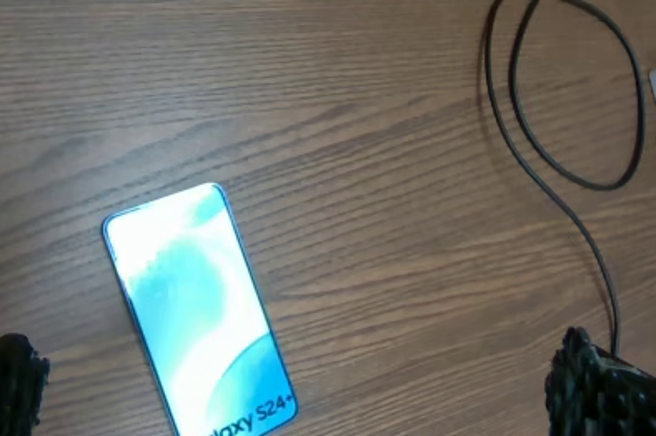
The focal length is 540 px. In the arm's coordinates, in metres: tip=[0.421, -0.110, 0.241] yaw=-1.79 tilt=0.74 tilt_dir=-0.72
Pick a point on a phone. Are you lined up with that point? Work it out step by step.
Phone: pixel (173, 240)
Where the gripper would land if lowered vertically: (131, 299)
Offset right in the image ~ 0.022 m
Offset up in the image ~ 0.035 m
Image right, in the arm's axes = (cos(yaw), sin(yaw)) = (cos(-1.79), sin(-1.79)) = (-0.217, -0.976)
Image up, in the arm's axes = (-sin(yaw), cos(yaw)) = (0.976, -0.217)
Move = offset right * image right + offset up * image up = 0.022 * (-0.217, -0.976) + 0.035 * (0.976, -0.217) = (0.029, -0.029) m
Goal = tip + move = (0.421, -0.110) + (0.029, -0.029) = (0.450, -0.139) m
Distance to move = sqrt(0.029**2 + (-0.029)**2) = 0.041 m
Lined up (within 0.02 m)? 0.041 >= 0.02, so no
